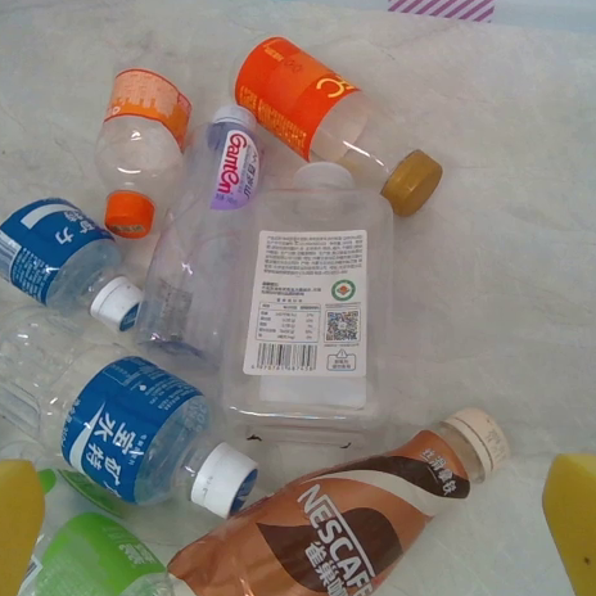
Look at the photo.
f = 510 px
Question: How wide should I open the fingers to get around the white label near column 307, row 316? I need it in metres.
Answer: Somewhere near 0.06 m.

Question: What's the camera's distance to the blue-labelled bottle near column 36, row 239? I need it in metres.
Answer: Approximately 0.29 m.

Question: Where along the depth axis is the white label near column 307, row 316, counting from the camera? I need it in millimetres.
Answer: That's 259 mm.

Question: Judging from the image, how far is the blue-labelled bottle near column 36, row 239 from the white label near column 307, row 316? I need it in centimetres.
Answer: Roughly 17 cm.

